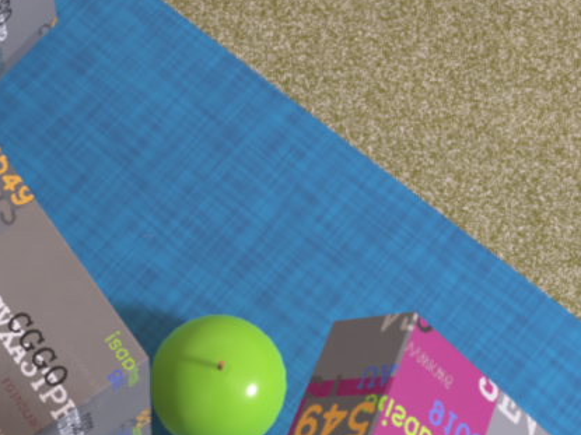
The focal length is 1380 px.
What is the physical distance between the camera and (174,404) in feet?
2.056

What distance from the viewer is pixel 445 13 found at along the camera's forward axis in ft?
4.827

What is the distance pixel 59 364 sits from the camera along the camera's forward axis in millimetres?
471

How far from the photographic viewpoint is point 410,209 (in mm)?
722

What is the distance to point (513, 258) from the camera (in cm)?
138.4

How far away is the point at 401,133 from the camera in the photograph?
1.419 m

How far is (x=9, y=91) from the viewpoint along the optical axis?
725 millimetres

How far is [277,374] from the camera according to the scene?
638 millimetres

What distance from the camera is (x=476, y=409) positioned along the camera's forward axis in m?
0.345
